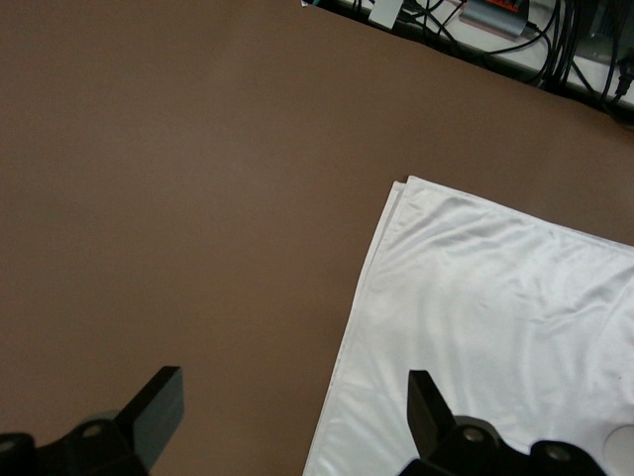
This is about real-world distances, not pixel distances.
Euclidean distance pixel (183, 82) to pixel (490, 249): 21.0 inches
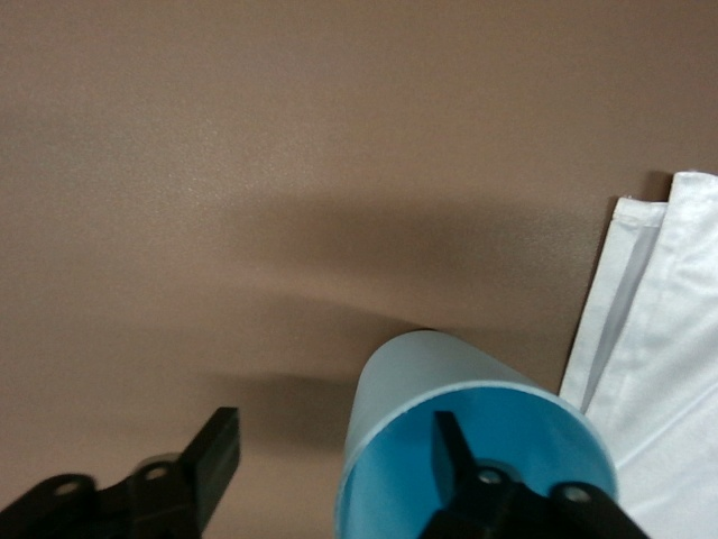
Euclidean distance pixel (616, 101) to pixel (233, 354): 7.7 inches
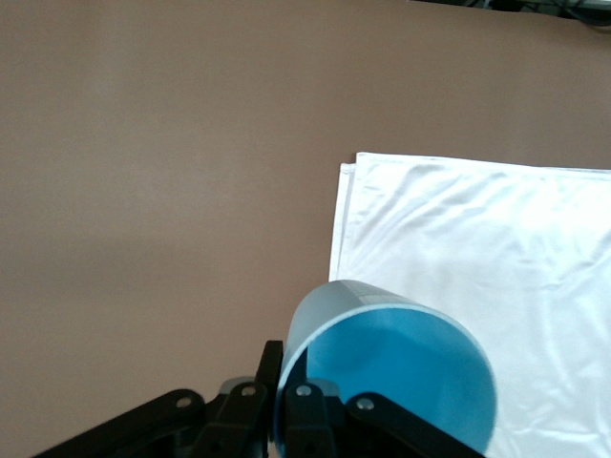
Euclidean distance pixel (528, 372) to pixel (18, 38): 29.7 inches
